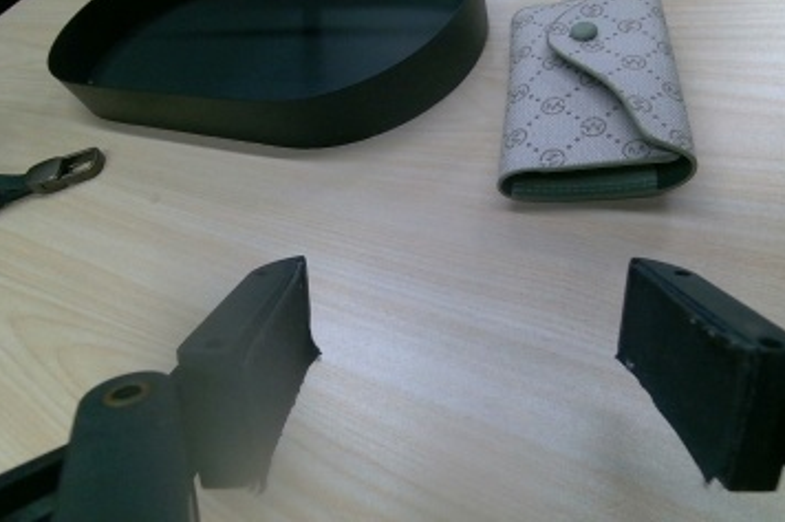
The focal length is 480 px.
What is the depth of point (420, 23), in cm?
26.4
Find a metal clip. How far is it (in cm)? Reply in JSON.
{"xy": [73, 168], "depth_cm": 27.4}
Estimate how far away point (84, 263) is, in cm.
22.7
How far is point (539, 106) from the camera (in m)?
0.178
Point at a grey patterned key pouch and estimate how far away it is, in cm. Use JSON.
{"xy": [596, 139], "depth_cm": 16.3}
